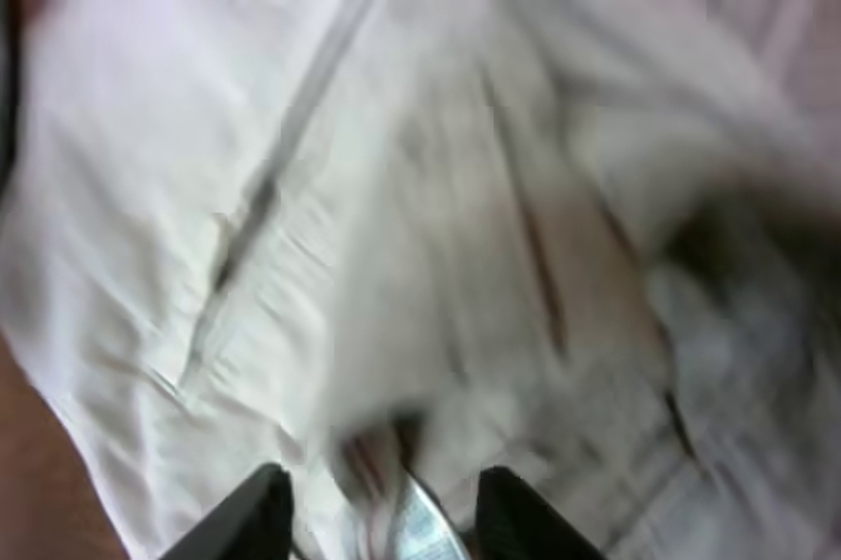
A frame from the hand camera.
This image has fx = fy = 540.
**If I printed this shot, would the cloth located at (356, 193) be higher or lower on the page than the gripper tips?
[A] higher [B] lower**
A

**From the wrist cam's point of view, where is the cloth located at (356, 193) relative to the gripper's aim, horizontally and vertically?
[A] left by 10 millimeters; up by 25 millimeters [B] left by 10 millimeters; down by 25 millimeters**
A

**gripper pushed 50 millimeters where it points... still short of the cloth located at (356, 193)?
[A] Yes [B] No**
A

